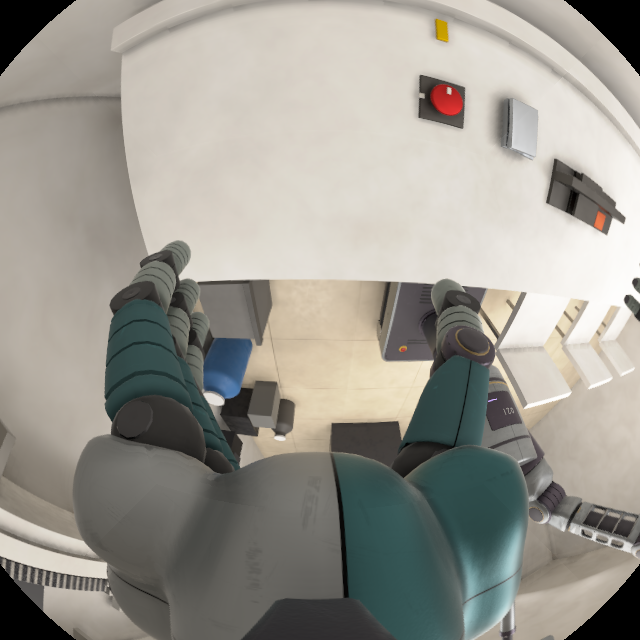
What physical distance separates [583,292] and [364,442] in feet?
7.720

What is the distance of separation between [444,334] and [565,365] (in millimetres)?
3685

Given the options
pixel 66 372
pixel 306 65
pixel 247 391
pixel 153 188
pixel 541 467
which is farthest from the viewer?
pixel 247 391

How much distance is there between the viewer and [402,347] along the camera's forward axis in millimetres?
1354

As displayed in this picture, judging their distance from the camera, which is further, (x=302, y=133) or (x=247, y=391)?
(x=247, y=391)

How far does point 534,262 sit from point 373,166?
0.498 meters

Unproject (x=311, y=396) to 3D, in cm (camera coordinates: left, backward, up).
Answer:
(7.9, -218.6, -71.4)

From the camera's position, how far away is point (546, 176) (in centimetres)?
31.1

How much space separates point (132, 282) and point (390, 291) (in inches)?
48.36

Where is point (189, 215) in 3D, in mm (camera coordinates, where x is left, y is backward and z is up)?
(277, -430, 221)

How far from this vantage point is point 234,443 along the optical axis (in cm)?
177.1

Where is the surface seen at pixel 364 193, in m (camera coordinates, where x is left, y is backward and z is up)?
(-0.083, -0.405, 0.236)

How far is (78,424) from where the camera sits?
1.787 feet

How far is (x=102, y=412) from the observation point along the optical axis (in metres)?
0.695

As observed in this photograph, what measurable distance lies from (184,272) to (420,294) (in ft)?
3.365

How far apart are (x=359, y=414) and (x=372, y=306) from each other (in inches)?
54.71

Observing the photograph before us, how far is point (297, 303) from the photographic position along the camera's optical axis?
1.525 m

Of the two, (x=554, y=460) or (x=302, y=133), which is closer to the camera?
(x=302, y=133)

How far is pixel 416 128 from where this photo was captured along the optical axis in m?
0.315

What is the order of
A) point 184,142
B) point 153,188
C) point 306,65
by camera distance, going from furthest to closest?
1. point 153,188
2. point 184,142
3. point 306,65

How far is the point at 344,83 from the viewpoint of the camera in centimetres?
27.1

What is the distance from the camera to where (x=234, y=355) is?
4.963ft
